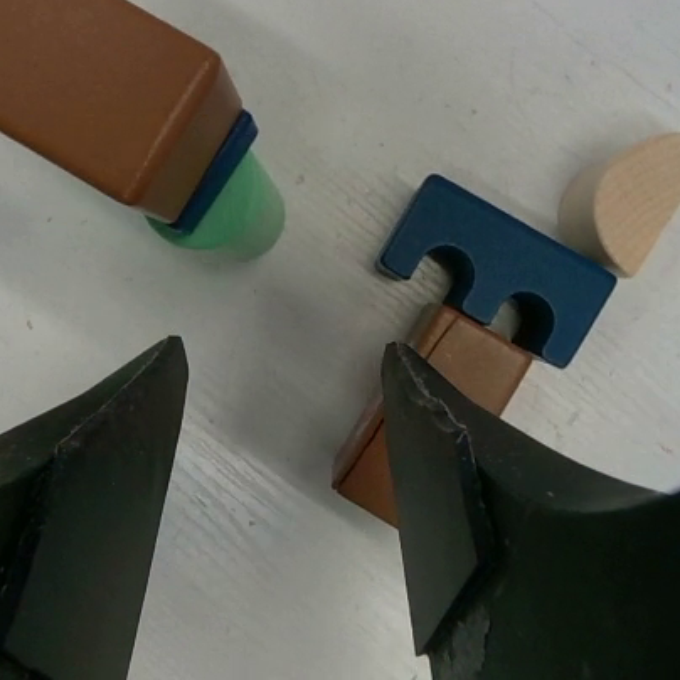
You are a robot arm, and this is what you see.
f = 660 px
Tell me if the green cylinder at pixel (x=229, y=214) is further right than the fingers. No.
